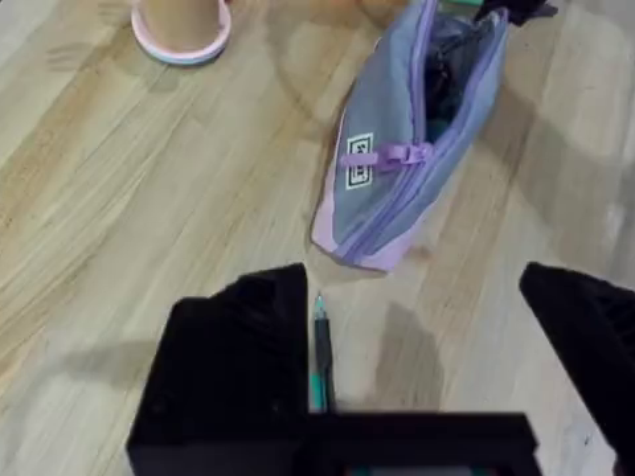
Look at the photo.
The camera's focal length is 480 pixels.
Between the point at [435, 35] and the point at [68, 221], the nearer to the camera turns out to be the point at [68, 221].
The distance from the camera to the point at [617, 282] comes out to 16.1 inches.
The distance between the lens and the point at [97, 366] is 12.4 inches.
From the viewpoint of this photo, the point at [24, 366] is 12.1 inches away.
